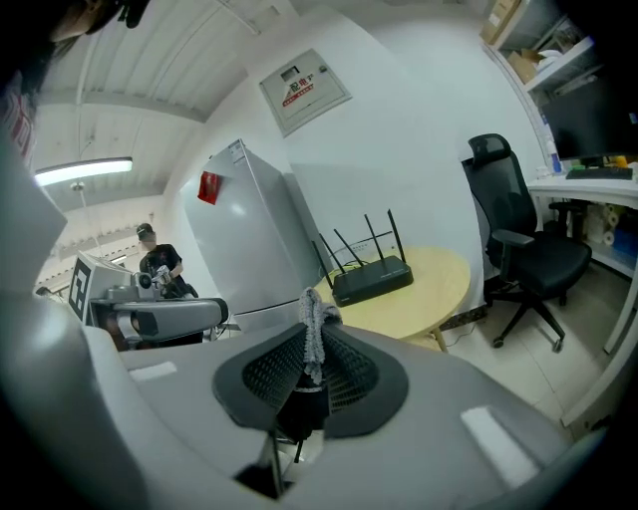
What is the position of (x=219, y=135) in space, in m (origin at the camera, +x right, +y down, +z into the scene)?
(-1.035, -1.213, 1.182)

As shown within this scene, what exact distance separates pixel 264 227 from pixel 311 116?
712 millimetres

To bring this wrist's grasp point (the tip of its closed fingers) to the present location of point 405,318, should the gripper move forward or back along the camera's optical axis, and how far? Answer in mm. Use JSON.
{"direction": "forward", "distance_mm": 175}

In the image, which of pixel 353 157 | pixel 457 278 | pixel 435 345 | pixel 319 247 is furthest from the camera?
pixel 319 247

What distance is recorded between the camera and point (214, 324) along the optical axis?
0.343ft

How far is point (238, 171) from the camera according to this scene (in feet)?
1.95

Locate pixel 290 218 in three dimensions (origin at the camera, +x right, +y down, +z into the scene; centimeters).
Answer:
(-16.8, -19.7, 89.4)

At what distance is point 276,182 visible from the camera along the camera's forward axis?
2.917 feet

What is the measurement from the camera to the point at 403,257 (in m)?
0.48

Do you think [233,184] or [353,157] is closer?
[233,184]

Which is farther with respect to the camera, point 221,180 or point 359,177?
point 359,177

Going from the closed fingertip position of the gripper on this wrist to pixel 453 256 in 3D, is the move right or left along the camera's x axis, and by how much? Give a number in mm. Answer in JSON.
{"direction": "right", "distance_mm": 454}

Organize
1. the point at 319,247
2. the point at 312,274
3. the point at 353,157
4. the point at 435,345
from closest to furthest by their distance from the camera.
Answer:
the point at 435,345 < the point at 353,157 < the point at 312,274 < the point at 319,247

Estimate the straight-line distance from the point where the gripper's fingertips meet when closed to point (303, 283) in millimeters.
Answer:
614

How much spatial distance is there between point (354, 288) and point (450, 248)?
0.67 m

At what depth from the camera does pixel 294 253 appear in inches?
29.27

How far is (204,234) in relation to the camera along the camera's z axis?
2.280 ft

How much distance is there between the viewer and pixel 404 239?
748 millimetres

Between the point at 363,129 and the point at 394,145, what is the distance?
0.599 ft

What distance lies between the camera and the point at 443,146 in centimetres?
53.8

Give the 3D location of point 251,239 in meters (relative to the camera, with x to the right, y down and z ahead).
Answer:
(-0.307, -0.053, 0.660)

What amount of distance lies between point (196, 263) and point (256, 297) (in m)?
1.69

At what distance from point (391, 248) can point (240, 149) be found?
89.4 cm

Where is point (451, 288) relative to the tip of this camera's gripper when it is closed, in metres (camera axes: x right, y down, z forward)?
(0.325, 0.037, 0.179)

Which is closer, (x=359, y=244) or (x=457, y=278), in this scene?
(x=457, y=278)

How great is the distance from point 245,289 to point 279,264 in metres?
0.25

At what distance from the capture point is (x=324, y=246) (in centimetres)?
112.2
